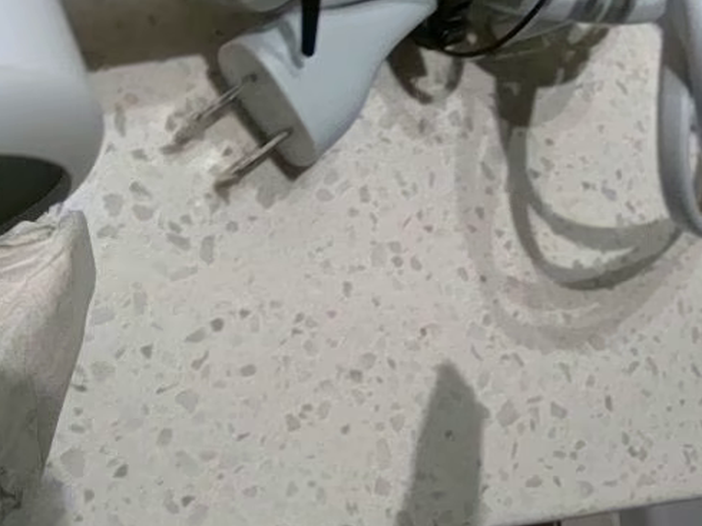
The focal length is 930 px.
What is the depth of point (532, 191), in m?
0.242
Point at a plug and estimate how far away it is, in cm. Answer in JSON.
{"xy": [295, 93], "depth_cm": 18.5}
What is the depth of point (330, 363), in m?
0.199
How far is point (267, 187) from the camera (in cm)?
20.1
